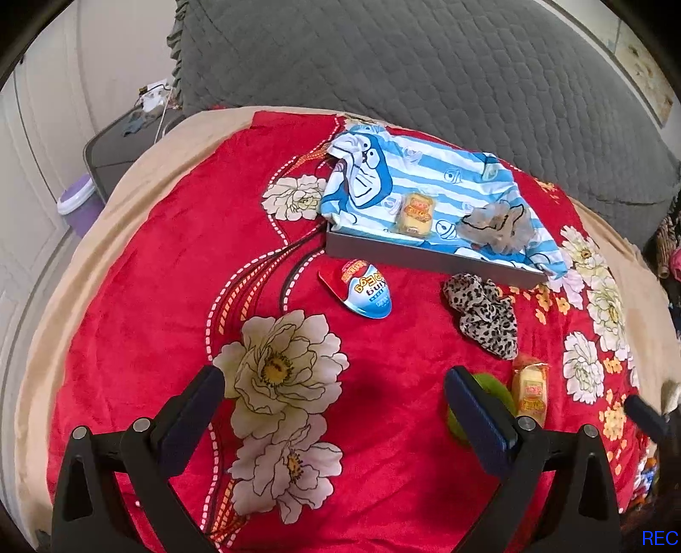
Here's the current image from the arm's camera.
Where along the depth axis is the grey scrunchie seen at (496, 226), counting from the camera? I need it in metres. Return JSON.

{"result_m": 0.303}

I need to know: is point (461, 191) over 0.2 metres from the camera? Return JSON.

{"result": true}

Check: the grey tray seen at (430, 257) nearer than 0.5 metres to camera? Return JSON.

{"result": true}

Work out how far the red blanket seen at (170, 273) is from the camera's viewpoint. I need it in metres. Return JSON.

{"result_m": 0.243}

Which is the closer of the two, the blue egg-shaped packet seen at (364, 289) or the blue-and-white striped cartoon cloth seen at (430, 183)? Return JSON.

{"result": "blue egg-shaped packet"}

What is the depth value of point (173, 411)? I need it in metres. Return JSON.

{"result_m": 0.069}

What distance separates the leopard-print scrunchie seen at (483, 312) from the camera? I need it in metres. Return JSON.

{"result_m": 0.233}

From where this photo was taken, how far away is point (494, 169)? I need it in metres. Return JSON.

{"result_m": 0.366}

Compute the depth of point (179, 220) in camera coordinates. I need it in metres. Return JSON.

{"result_m": 0.279}

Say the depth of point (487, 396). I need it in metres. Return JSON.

{"result_m": 0.081}

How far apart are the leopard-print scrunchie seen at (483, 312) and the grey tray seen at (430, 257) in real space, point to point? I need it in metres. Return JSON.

{"result_m": 0.087}

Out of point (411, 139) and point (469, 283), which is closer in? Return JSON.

{"result": "point (469, 283)"}

